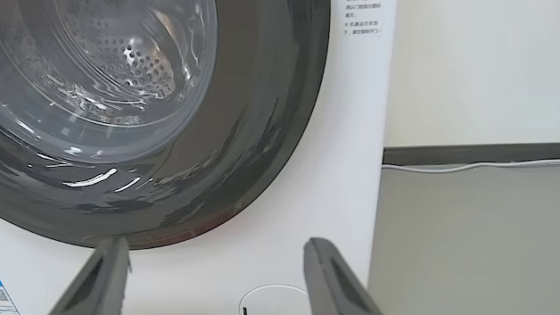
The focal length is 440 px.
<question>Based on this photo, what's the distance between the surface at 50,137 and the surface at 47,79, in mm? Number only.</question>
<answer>70</answer>
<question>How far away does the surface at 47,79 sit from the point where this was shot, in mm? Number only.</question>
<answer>515</answer>
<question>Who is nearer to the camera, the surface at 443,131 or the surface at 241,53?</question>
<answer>surface at 241,53</answer>
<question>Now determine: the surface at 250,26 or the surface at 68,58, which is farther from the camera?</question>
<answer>surface at 68,58</answer>
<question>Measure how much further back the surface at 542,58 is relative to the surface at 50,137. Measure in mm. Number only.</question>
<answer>621</answer>
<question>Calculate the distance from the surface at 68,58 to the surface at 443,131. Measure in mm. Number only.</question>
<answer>986</answer>
